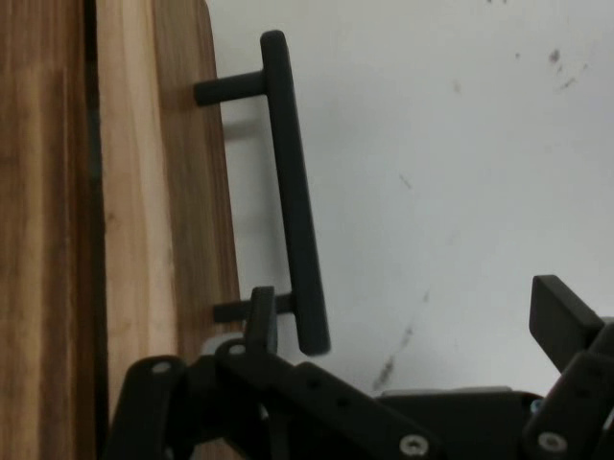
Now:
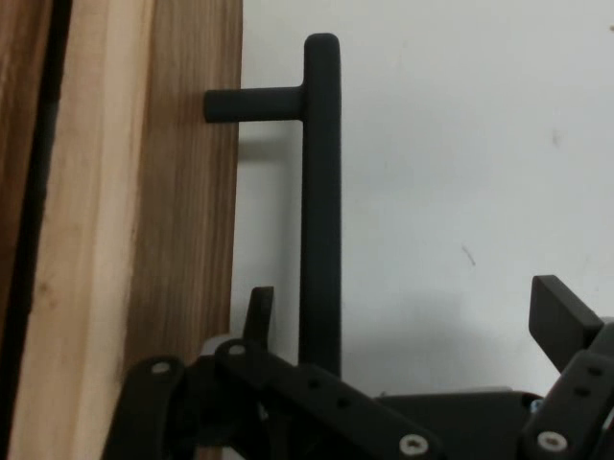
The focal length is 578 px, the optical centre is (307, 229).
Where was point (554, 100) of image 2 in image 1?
[451, 60]
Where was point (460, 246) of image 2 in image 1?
[397, 175]
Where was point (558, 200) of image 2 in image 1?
[463, 131]
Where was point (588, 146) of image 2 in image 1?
[480, 89]
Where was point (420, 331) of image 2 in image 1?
[376, 239]
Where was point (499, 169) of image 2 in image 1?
[418, 116]
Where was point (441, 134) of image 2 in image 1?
[373, 97]
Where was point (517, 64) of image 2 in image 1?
[422, 38]
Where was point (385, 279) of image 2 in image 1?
[345, 207]
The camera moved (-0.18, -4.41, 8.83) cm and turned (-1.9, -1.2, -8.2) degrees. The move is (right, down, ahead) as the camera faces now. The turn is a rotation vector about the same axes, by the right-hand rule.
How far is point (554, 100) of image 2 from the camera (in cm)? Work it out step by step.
Match in image 1: (451, 60)
Lens distortion: small
With the camera's turn undone = (451, 60) rotated by (1.9, 1.2, 8.2) degrees = (490, 62)
Disparity in x = 490 − 554 = -64 px
Pixels from centre = 490 − 307 = 183 px
Depth = (focal length × move right − pixels from centre × move ahead) ÷ disparity = (578 × (-0.18) − 183 × 8.83) ÷ (-64) = (-104.04 − 1615.89) ÷ (-64) = -1719.93 ÷ (-64) = 26.9 cm
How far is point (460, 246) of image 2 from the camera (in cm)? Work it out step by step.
Match in image 1: (397, 175)
Lens distortion: small
With the camera's turn undone = (397, 175) rotated by (1.9, 1.2, 8.2) degrees = (418, 170)
Disparity in y = 170 − 246 = -76 px
Pixels from centre = 170 − 229 = -59 px
Depth = (focal length × move down − pixels from centre × move ahead) ÷ disparity = (578 × (-4.41) − (-59) × 8.83) ÷ (-76) = (-2548.98 − (-520.97)) ÷ (-76) = -2028.01 ÷ (-76) = 26.7 cm
